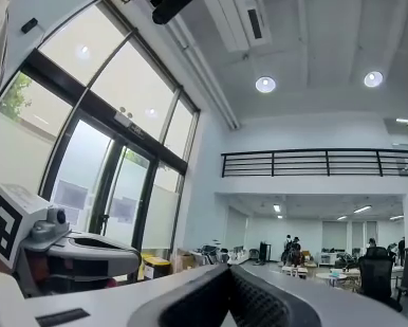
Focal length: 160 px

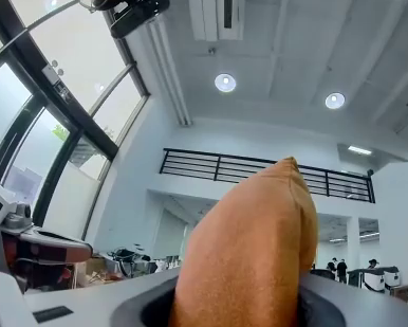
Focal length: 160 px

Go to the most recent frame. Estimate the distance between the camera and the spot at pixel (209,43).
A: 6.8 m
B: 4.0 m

B: 4.0 m

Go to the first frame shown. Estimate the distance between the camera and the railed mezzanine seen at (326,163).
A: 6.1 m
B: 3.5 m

B: 3.5 m

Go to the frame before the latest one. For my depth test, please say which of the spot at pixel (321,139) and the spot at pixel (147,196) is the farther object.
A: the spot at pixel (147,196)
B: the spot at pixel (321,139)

B: the spot at pixel (321,139)

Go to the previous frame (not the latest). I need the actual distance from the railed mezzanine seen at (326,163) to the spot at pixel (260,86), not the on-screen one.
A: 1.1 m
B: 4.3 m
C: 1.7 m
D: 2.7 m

D: 2.7 m

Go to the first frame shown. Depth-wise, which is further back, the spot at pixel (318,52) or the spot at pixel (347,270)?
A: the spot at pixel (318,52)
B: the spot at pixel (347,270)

A: the spot at pixel (318,52)

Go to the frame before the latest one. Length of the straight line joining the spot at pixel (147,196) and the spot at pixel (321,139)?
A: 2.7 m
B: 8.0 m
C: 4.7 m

C: 4.7 m

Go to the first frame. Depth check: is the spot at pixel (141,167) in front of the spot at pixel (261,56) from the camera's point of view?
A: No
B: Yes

B: Yes

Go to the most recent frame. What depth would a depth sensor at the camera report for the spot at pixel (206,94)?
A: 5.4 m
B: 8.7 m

A: 5.4 m

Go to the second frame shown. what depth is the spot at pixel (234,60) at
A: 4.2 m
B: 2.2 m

A: 4.2 m

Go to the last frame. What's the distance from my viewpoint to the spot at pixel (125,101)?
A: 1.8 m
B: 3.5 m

B: 3.5 m

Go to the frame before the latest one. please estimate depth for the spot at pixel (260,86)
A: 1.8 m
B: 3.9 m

B: 3.9 m

